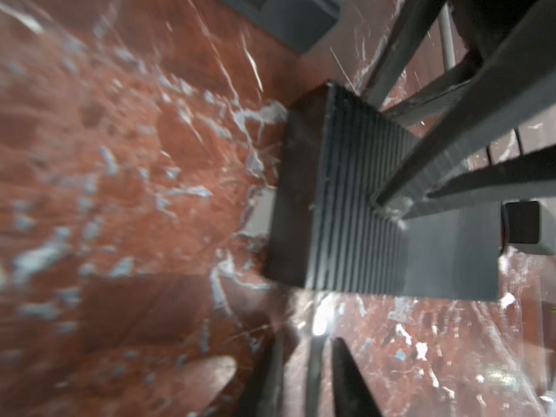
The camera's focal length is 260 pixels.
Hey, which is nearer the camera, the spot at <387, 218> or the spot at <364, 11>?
spot at <387, 218>
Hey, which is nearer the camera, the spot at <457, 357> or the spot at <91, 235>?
spot at <91, 235>
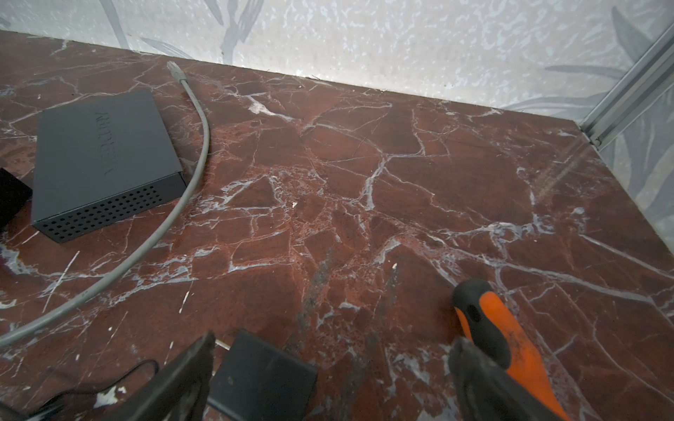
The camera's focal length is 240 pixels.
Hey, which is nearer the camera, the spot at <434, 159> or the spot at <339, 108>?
spot at <434, 159>
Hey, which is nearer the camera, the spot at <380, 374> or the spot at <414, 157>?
spot at <380, 374>
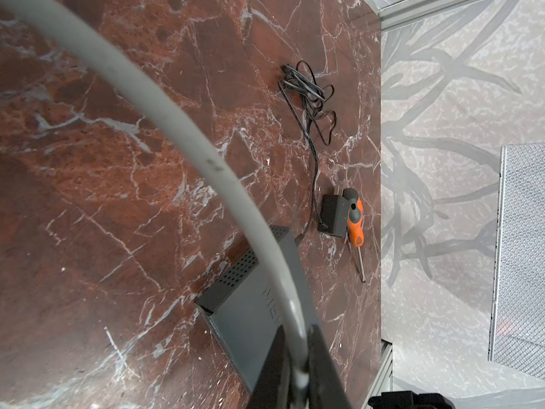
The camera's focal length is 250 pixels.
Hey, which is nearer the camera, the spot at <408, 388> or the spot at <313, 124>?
spot at <313, 124>
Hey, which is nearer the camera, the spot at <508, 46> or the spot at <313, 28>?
spot at <313, 28>
